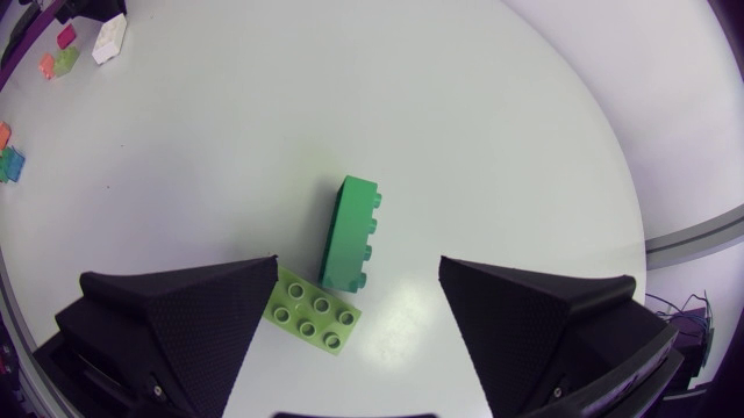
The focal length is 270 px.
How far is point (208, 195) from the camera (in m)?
0.154
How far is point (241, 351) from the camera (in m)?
0.079
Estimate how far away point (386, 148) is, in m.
0.196
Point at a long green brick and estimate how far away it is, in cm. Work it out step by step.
Pixel: (347, 253)
Opposite edges: (340, 290), (362, 179)
Apparent size = √((362 - 340)² + (290 - 179)²) = 113 px
Real size ≈ 6.2 cm
Depth = focal length × real size / apparent size = 270 × 6.2 / 113 = 14.8 cm
